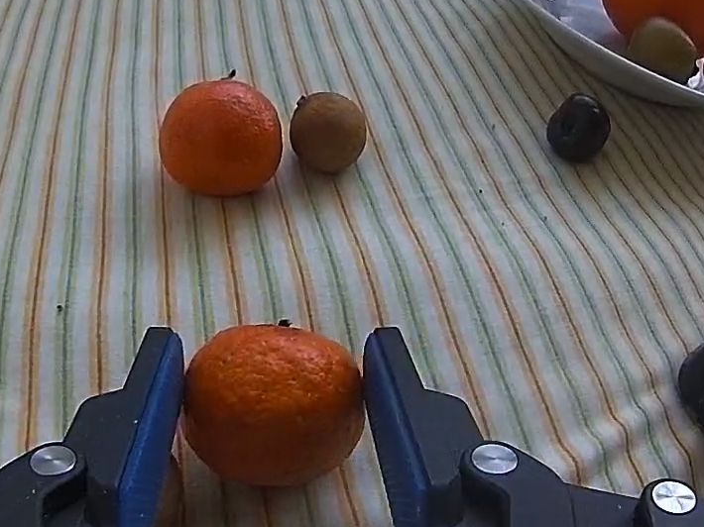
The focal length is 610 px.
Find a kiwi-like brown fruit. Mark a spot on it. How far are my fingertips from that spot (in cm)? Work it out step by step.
Where the fingertips would meet: pixel (272, 348), depth ≈ 13.1 cm
Kiwi-like brown fruit: pixel (326, 122), depth ≈ 19.2 cm
Ahead = object depth - fingertip depth = 19.2 - 13.1 = 6.1 cm
Right of the fingertips ≈ 1.7 cm
Down from the fingertips ≈ -5.6 cm
Distance = √(ahead² + right² + down²) = √(6.1² + 1.7² + (-5.6)²) = 8.5 cm
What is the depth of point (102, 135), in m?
0.206
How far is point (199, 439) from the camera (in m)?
0.114
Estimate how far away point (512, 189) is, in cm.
19.8
